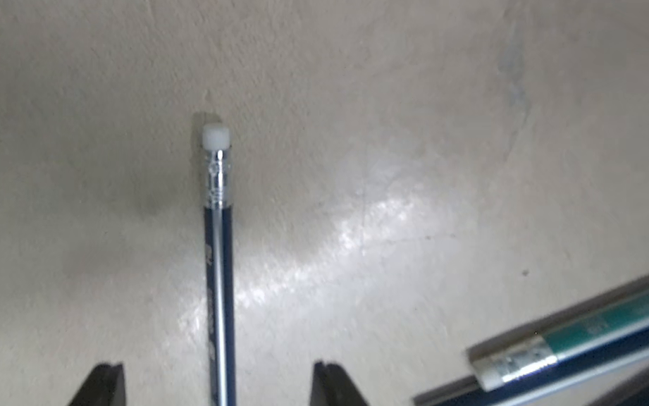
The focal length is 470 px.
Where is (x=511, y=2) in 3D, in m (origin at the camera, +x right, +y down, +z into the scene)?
(0.041, -0.043, 0.111)

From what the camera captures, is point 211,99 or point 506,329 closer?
point 211,99

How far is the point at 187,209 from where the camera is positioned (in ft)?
0.384

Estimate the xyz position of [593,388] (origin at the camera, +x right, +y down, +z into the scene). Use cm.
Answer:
(7.0, 4.5, 15.5)

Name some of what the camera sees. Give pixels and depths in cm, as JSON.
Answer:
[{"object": "dark pencil", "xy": [220, 267], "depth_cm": 12.4}]

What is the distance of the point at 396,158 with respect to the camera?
0.121 meters

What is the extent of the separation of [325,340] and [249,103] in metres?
0.064

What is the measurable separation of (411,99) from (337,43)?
0.071ft

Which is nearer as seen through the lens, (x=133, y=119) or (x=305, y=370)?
(x=133, y=119)

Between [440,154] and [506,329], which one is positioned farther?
[506,329]

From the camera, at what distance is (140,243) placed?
118 mm

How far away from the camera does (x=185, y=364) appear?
0.134 meters

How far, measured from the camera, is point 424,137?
0.120m

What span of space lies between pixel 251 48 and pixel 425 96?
0.042 meters

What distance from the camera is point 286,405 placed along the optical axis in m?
0.143

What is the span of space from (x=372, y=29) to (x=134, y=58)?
55 mm

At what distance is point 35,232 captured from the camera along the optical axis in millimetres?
113

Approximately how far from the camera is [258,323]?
0.434 ft
